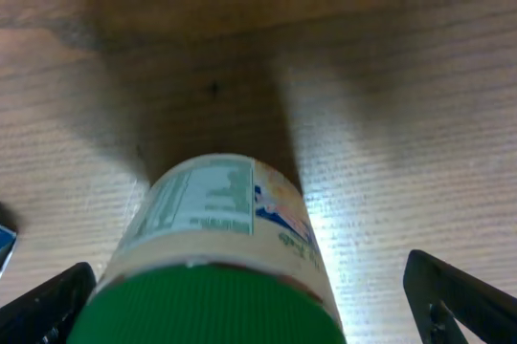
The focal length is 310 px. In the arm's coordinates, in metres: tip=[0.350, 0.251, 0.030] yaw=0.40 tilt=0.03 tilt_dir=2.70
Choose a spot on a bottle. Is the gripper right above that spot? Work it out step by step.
Bottle: at (218, 240)
Where the gripper would land: (245, 215)
Offset right in the image ≈ -0.005 m
Offset up in the image ≈ 0.027 m (as if seen from straight overhead; perspective puts the point's pixel below the landing spot)
Image right, in the arm's axes = (cos(yaw), sin(yaw)) = (cos(0.40), sin(0.40)) = (0.921, 0.389)
Image up, in the arm's axes = (-sin(yaw), cos(yaw)) = (-0.389, 0.921)
Move = offset right × image right + offset up × image up = -0.005 × (0.921, 0.389) + 0.027 × (-0.389, 0.921) = (-0.015, 0.023) m
New position = tip + move = (0.350, 0.251) + (-0.015, 0.023) = (0.335, 0.274) m
Distance to move = √((-0.015)² + 0.023²) = 0.027 m
Lined up (within 0.02 m)? 0.027 ≥ 0.02, so no
